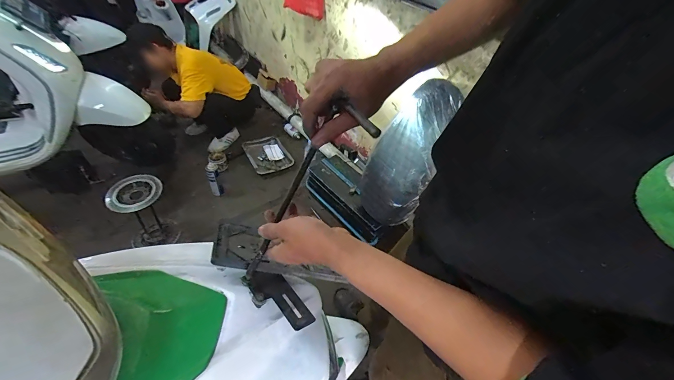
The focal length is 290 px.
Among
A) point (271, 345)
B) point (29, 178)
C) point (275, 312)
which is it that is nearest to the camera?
point (271, 345)

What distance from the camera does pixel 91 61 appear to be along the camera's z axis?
1.633 m

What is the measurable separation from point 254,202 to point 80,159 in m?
0.905

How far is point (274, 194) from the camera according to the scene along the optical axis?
174.1 centimetres

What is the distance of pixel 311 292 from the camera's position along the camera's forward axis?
0.581m

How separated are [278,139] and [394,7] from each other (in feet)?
3.859

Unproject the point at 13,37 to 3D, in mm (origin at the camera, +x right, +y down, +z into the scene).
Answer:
(-1174, -554, 1047)

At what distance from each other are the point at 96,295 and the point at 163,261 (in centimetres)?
19.4

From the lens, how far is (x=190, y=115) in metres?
1.731

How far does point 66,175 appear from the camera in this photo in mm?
1529

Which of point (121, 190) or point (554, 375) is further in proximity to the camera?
point (121, 190)

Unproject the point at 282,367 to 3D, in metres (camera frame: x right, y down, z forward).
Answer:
(-0.078, 0.255, 0.415)

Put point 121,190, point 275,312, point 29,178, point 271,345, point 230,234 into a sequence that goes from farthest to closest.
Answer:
point 29,178 → point 121,190 → point 230,234 → point 275,312 → point 271,345

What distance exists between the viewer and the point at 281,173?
1853 mm

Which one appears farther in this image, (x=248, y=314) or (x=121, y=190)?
(x=121, y=190)

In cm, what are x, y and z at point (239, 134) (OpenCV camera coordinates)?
(-72.8, -41.2, 215.2)

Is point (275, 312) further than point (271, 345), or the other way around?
point (275, 312)

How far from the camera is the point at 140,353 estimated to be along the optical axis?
311 millimetres

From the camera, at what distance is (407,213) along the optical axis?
4.201 feet

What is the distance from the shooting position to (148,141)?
5.590 feet

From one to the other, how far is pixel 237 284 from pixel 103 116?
137.5cm

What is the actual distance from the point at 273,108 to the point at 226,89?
1.917ft

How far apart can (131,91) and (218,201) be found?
700mm
